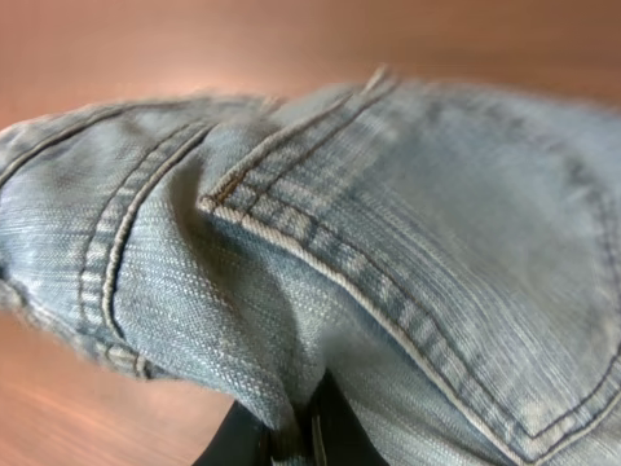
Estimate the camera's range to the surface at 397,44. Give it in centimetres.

25.1

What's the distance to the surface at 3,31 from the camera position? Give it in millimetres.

370

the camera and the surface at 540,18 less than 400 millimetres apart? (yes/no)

Yes

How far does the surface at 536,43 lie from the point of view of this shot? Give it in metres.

0.226

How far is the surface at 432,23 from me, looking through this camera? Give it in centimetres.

24.4

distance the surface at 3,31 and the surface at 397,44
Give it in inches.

14.2

